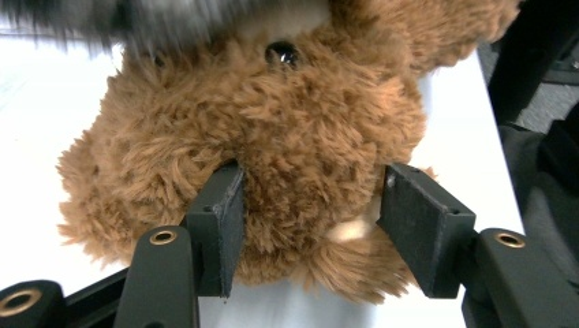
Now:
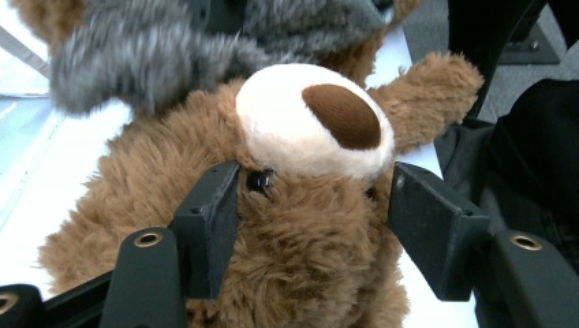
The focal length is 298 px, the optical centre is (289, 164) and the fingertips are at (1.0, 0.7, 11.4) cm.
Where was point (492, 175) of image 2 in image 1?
[541, 176]
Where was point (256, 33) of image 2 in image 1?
out of view
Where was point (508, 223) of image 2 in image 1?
[557, 223]
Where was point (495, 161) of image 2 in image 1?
[550, 162]
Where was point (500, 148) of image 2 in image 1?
[557, 149]
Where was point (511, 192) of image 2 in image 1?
[562, 193]
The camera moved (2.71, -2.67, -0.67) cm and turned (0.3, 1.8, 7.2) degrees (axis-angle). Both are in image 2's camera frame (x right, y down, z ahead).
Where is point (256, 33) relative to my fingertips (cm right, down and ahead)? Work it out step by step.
In image 1: out of view, so can't triangulate
Depth ≈ 12.1 cm
Right of the camera = (x - centre x) × depth / focal length = (256 - 289) × 12.1 / 298 = -1.3 cm
Down from the camera = (y - centre y) × depth / focal length = (33 - 164) × 12.1 / 298 = -5.3 cm
Offset = (right, down, depth) - fingertips = (-1.3, -5.3, 12.1) - (1.0, 0.7, 11.4) = (-2.3, -6.0, 0.7) cm
If I closed now, would that point be between the fingertips? no
